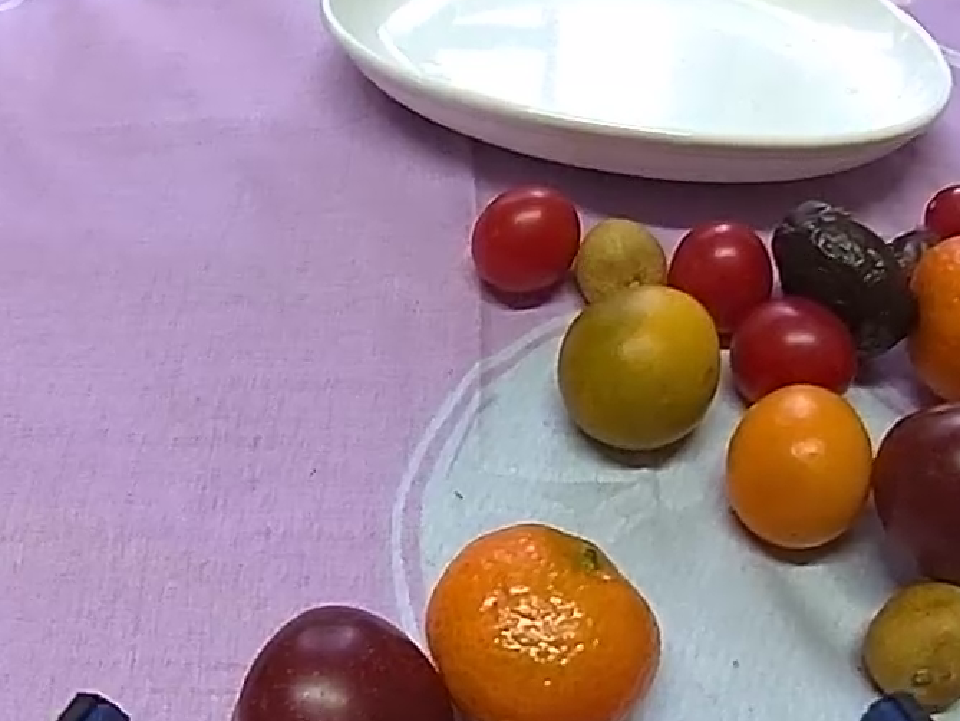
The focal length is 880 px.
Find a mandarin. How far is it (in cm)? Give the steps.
Location: (543, 635)
Endpoints: (458, 710), (617, 568)
Apparent size = √((617 - 458)² + (710 - 568)²) = 213 px
True size ≈ 3.9 cm
Depth = focal length · true size / apparent size = 880 · 3.9 / 213 = 16.1 cm
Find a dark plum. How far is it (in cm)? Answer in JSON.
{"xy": [345, 714], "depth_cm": 13.5}
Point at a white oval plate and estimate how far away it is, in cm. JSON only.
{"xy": [636, 46], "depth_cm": 34.6}
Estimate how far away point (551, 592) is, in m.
0.153
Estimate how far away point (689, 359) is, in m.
0.196
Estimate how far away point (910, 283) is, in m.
0.213
